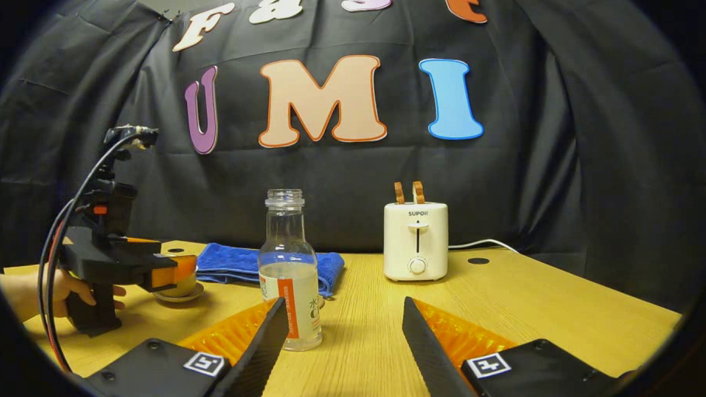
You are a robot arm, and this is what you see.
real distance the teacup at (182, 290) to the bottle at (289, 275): 24.0 cm
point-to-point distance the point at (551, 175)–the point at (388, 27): 77.2 cm
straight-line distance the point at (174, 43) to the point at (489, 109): 141.1 cm
